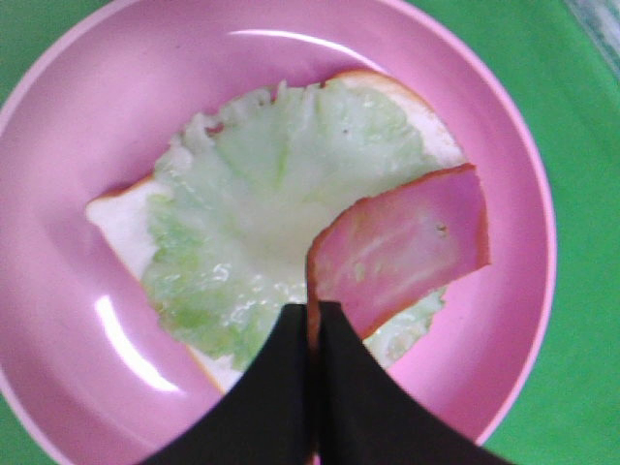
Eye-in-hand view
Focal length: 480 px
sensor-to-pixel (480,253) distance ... 19.1 cm
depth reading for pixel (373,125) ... 17.5 cm
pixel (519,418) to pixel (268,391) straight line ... 19.5 cm
